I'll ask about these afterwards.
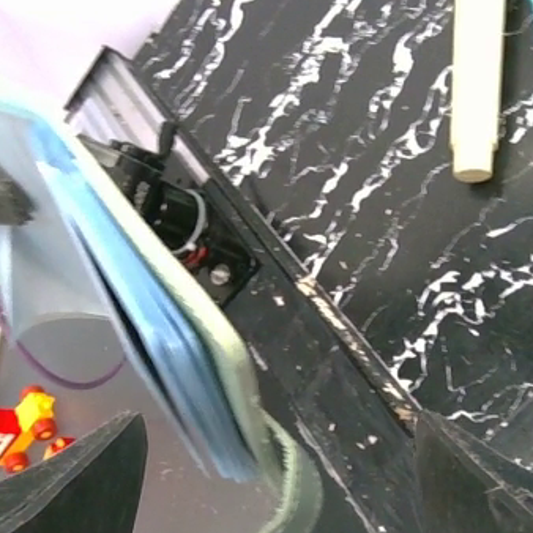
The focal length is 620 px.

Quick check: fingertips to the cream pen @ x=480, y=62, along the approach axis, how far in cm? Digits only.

34.3

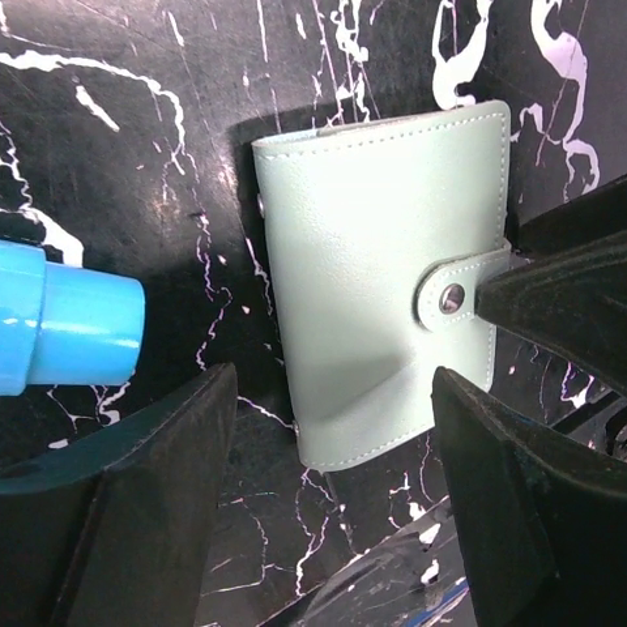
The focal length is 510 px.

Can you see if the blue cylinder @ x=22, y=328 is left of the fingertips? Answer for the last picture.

Yep.

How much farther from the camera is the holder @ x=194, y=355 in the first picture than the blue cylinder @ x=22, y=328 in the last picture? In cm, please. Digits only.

2.9

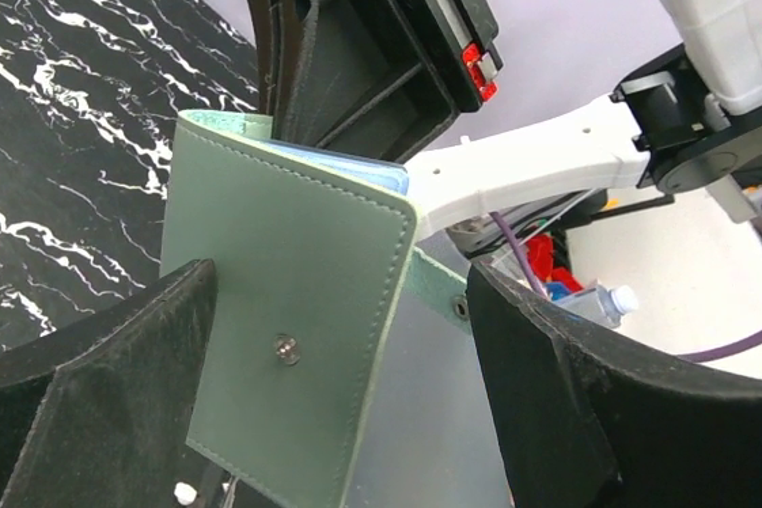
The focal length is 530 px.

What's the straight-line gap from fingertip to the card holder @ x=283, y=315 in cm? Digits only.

2.1

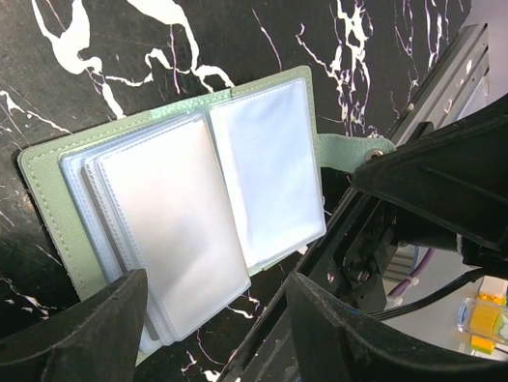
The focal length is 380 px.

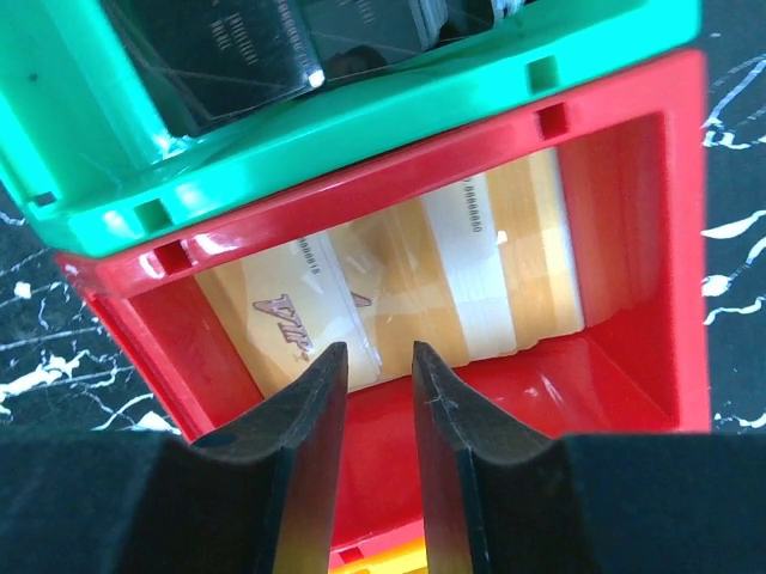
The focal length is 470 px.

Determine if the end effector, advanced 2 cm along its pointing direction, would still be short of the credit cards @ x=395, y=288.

Yep.

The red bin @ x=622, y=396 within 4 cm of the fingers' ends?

Nope.

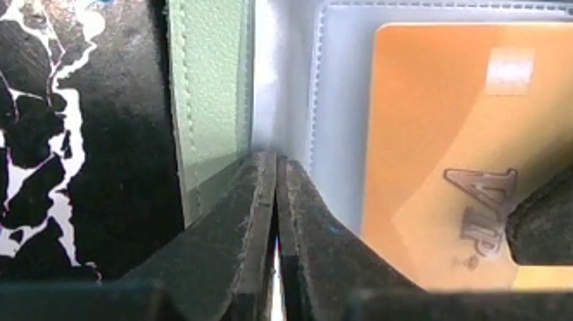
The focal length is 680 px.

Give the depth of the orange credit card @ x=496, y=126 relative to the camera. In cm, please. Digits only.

13.1

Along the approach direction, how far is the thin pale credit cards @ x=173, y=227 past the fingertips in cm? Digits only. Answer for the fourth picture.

2.8

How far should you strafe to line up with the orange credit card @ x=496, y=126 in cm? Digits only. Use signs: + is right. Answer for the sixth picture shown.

+4.3

